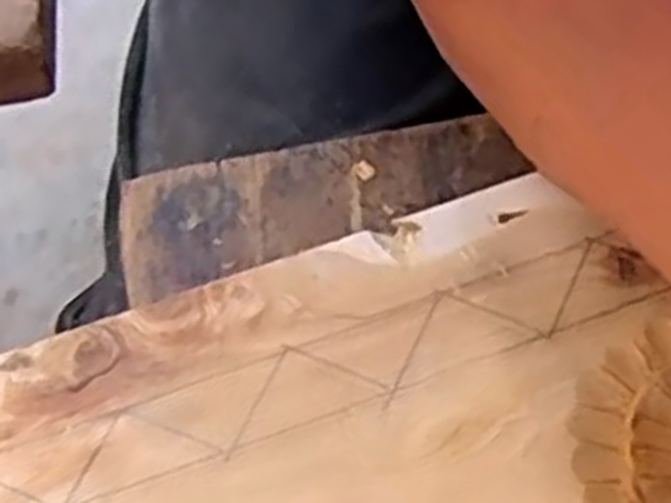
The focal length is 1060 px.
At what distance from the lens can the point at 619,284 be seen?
271 mm

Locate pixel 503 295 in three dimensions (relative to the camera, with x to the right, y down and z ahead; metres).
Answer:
(0.043, 0.012, 0.270)

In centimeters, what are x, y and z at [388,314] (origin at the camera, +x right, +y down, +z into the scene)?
(1.3, 1.6, 26.7)

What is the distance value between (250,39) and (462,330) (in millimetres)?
168

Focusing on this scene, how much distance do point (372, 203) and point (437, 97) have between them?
0.076 metres

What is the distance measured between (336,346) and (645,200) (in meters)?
0.083

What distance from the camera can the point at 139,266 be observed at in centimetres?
33.8

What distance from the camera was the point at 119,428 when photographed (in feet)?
0.833

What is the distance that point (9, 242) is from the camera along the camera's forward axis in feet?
3.219

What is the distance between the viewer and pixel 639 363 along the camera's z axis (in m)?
0.261

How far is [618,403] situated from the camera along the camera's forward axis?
0.842 ft

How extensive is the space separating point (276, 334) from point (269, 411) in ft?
0.068

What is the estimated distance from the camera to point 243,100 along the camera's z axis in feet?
1.241

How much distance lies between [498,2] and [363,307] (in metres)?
0.082

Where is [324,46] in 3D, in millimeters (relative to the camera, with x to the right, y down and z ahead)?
(-4, -72, 389)

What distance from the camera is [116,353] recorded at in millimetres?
264

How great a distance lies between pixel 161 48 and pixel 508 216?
18.5 centimetres

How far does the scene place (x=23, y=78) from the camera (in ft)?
1.489
